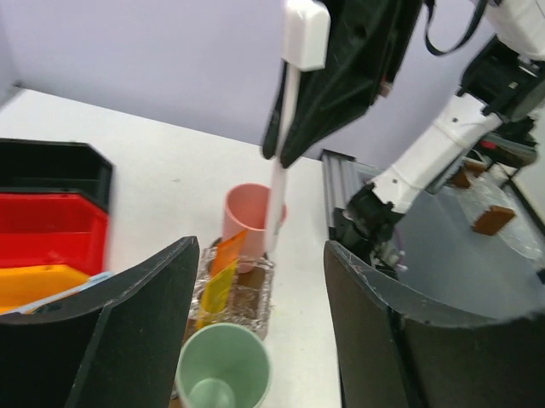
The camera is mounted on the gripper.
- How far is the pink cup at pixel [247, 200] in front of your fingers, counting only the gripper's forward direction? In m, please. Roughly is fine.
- The forward offset of the pink cup at pixel [247, 200] from the gripper's fingertips along the gripper's pointing direction is 0.24 m.
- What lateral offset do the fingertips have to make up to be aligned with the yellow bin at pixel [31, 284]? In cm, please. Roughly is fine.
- Seen from the wrist camera, the yellow bin at pixel [31, 284] is offset from the fingertips by 29 cm left.
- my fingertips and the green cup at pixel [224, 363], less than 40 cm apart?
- Yes
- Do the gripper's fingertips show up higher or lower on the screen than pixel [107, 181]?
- The gripper's fingertips are lower in the image.
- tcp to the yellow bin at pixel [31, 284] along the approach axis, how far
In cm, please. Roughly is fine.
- Only counting the approach direction, the yellow bin at pixel [31, 284] is forward of the fingertip plane by 10 cm.
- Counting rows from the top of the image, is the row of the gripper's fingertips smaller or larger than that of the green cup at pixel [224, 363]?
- The row number is smaller for the gripper's fingertips.
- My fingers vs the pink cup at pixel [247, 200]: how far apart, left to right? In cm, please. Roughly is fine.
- Seen from the wrist camera, the pink cup at pixel [247, 200] is offset from the fingertips by 3 cm left.
